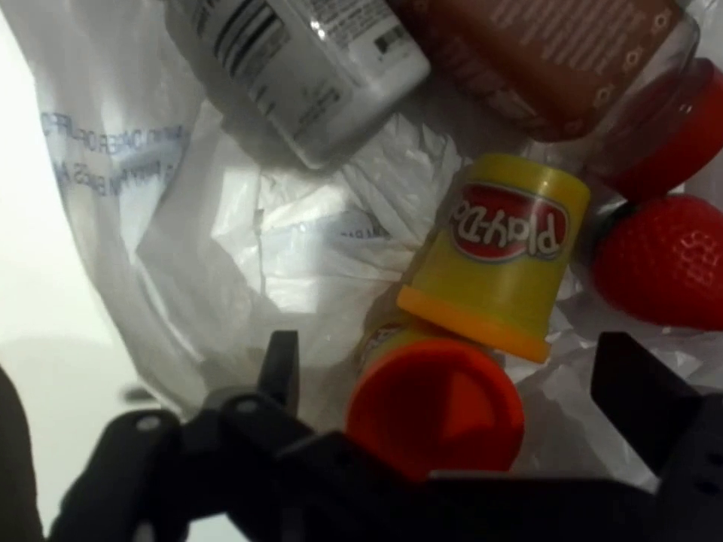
Q1. Is the strawberry at column 674, row 263 nearer to the point the photo was taken from than the silver bottle at column 305, row 76?
A1. no

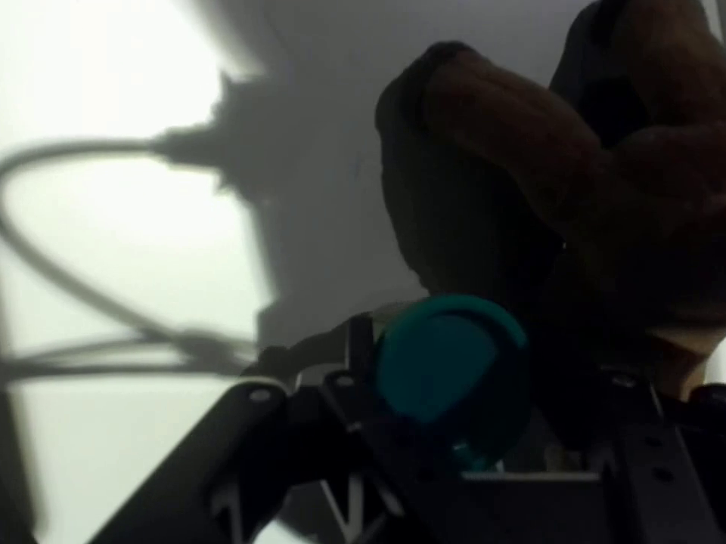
Q2. Is the tub at column 443, row 354 nearer to the point the photo was taken from than the surface at column 81, row 439?
A2. yes

